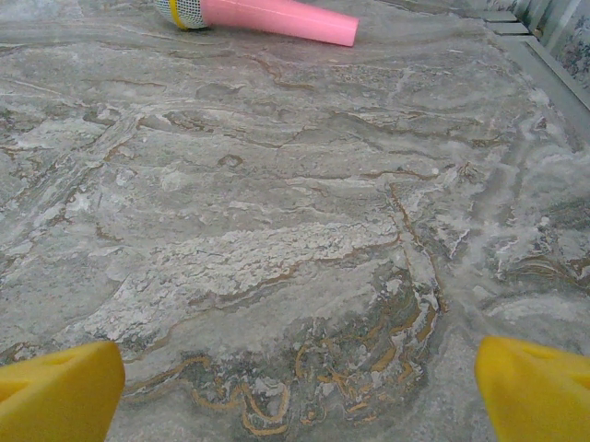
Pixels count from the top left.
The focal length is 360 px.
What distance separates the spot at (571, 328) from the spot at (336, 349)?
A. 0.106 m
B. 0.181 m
A.
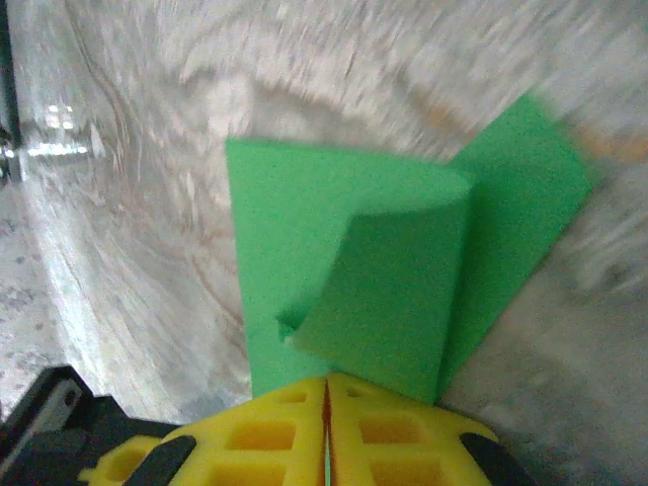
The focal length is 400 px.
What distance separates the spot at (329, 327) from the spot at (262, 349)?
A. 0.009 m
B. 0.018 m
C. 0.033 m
C.
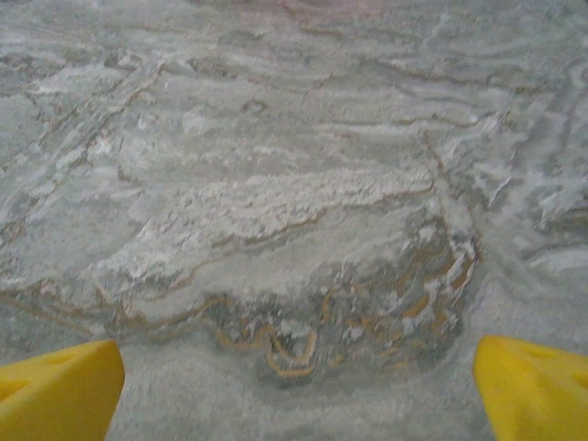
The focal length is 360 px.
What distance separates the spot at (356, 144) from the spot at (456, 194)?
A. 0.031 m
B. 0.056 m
B.
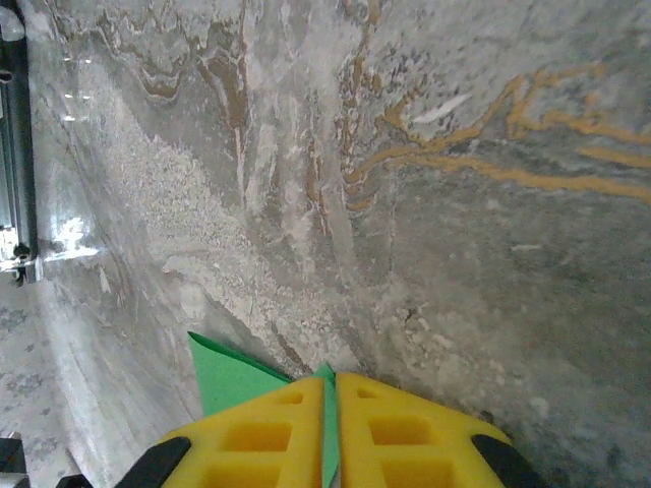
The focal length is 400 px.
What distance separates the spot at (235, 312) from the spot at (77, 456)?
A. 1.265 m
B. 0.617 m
B.
